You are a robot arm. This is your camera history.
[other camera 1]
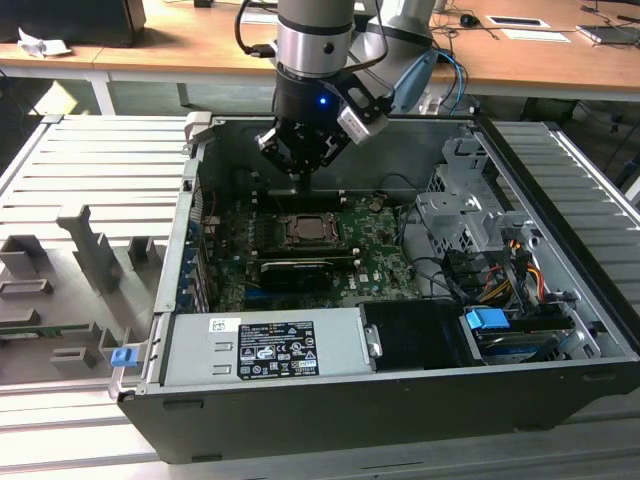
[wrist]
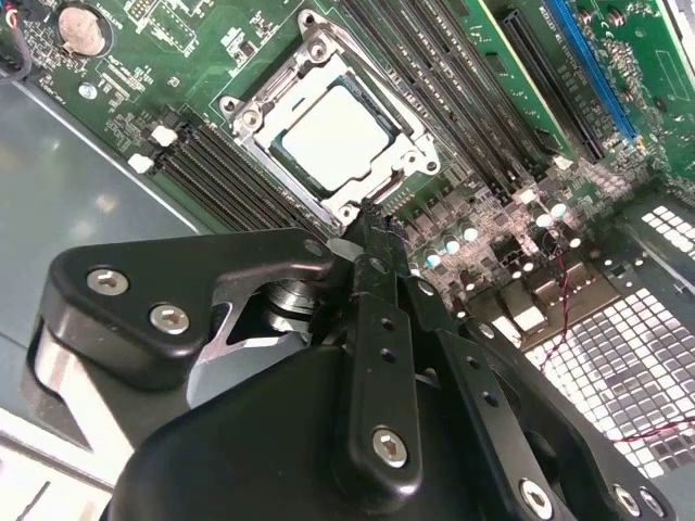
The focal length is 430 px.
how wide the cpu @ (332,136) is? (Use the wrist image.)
4.3 centimeters
